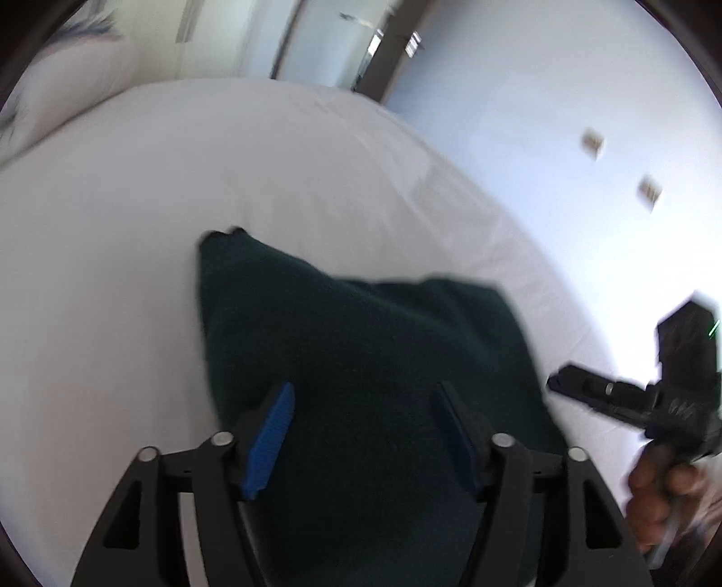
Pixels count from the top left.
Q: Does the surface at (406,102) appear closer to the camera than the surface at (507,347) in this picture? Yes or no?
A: No
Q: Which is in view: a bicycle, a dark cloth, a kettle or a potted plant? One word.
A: Cloth
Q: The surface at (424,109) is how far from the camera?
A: Around 1363 millimetres
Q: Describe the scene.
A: A dark green piece of fabric lies on a large white surface that looks like a bed, with black gripper fingers in front of it. A pale wall with two small square fixtures is on the right, where a blurry hand is also visible near a black device. Something white and pillow-like sits at the upper left.
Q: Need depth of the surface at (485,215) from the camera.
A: Around 439 millimetres
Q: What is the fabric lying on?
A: It is lying on a white surface that looks like a bed.
